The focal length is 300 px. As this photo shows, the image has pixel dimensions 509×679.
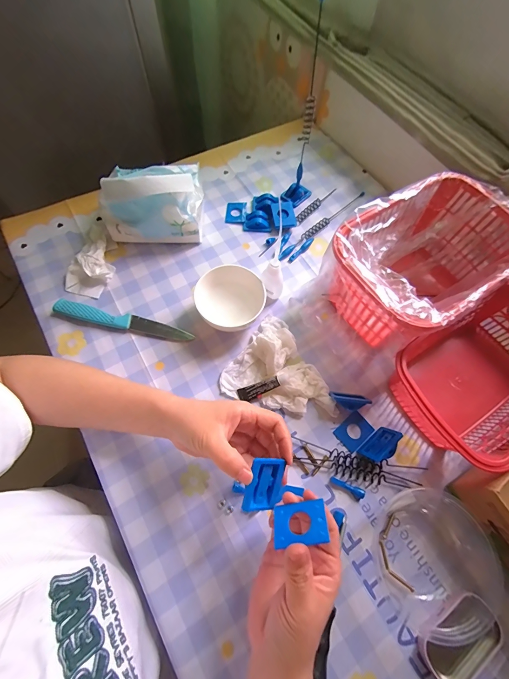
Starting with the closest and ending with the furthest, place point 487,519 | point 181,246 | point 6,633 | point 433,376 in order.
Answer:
point 6,633 → point 487,519 → point 433,376 → point 181,246

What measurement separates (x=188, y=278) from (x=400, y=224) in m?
0.302

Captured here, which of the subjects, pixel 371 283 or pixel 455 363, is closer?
pixel 371 283

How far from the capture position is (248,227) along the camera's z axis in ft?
1.550

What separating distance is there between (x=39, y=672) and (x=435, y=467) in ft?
1.270

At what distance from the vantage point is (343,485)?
1.087ft

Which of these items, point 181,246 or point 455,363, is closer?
point 455,363

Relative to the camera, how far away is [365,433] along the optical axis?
0.359 meters

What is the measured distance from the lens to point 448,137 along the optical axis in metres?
0.400

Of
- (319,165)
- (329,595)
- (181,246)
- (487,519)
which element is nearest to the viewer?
(329,595)

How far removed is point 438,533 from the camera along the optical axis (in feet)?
1.049

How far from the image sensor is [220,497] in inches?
12.84

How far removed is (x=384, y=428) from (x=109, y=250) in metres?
0.447

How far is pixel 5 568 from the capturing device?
20.5 cm

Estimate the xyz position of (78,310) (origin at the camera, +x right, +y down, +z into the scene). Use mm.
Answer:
(-232, -38, 393)

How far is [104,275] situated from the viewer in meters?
0.413

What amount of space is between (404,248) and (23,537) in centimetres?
51.3

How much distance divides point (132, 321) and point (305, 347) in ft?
0.766

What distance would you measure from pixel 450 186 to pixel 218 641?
22.44 inches

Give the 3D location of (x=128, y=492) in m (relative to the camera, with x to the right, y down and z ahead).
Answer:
(-0.136, 0.165, 0.323)

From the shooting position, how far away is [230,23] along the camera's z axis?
2.195 ft

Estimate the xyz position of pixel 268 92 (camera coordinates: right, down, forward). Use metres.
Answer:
(0.031, -0.545, 0.660)
